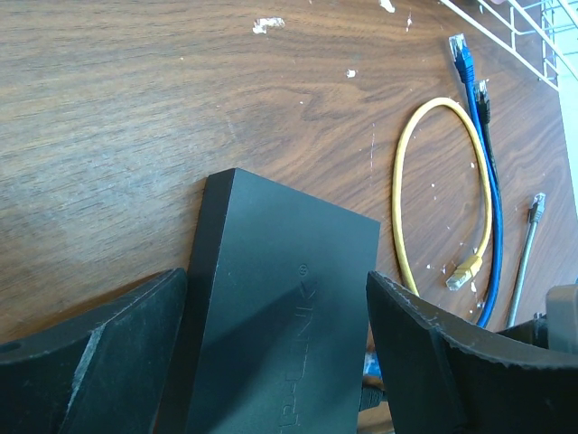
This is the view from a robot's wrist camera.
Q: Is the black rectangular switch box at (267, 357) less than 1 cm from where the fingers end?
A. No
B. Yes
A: A
